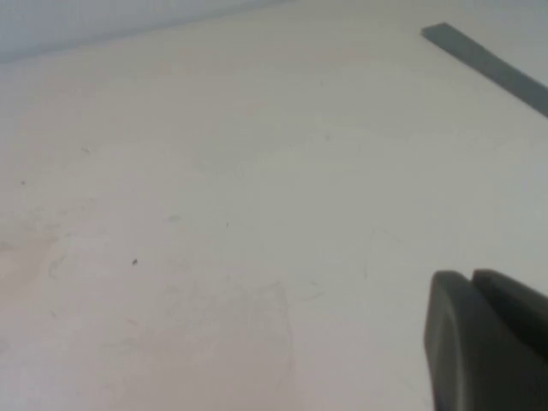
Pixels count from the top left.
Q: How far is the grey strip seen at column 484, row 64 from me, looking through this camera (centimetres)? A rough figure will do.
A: ~50 cm
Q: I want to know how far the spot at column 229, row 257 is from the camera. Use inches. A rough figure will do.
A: ~14 in
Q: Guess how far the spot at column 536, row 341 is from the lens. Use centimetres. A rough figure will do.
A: ~9 cm
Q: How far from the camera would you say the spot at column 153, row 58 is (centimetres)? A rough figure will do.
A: ~59 cm
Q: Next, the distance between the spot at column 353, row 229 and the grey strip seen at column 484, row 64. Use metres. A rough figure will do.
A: ~0.25 m
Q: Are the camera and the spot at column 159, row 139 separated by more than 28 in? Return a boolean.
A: false
